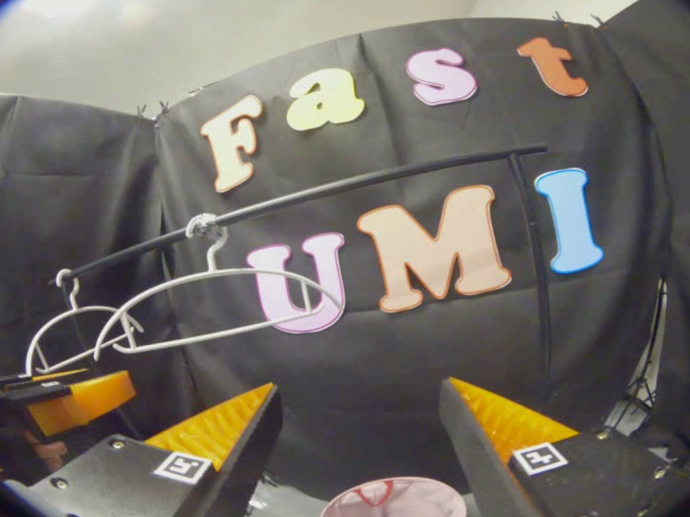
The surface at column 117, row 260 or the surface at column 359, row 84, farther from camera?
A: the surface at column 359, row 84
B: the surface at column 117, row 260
A
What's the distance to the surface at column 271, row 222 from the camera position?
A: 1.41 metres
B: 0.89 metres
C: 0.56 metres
B
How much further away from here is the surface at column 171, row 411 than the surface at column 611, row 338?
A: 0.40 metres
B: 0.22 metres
B
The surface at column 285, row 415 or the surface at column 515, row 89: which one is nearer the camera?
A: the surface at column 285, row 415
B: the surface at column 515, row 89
B
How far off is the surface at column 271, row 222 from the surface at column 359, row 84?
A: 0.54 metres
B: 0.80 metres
A
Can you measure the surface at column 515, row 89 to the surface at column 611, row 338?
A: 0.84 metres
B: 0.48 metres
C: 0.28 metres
A
